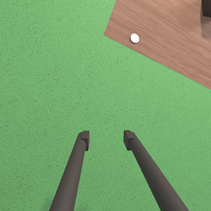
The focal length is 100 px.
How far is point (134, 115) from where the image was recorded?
0.223 metres

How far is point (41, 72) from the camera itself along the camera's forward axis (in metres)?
0.177

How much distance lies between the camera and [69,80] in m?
0.190

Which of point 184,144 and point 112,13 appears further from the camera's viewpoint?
point 184,144

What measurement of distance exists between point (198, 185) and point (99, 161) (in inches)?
10.02

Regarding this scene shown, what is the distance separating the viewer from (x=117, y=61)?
0.218 m

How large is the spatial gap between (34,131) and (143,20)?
0.322 m

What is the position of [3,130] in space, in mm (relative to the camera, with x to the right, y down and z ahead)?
(-165, 41, 157)

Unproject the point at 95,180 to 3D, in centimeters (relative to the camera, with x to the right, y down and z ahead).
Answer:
(-1.9, 14.1, 19.3)

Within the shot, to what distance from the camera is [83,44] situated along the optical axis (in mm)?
200

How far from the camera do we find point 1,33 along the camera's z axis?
0.163 meters

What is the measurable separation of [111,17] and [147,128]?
248 millimetres

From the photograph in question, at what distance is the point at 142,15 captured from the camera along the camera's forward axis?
0.788 ft

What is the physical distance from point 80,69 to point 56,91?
0.199 ft

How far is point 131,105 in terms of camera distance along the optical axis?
0.728ft

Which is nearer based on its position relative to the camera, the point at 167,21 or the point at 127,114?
the point at 127,114

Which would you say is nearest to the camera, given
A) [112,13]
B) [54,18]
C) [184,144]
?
[54,18]
